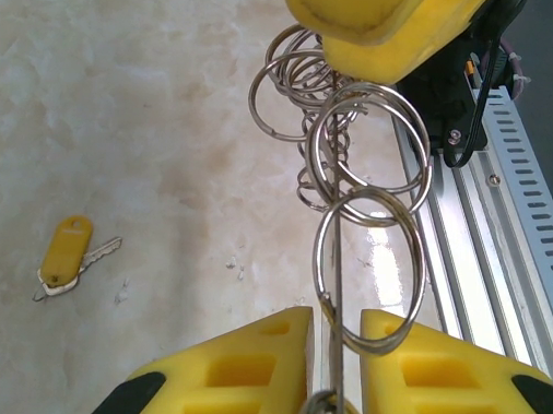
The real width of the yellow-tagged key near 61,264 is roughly 23 mm.
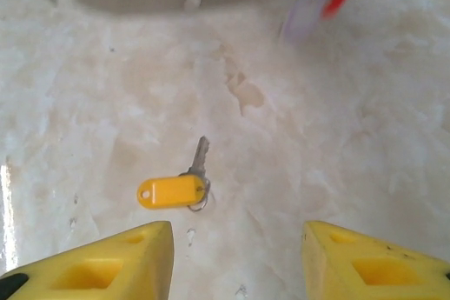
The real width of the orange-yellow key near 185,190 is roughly 21 mm.
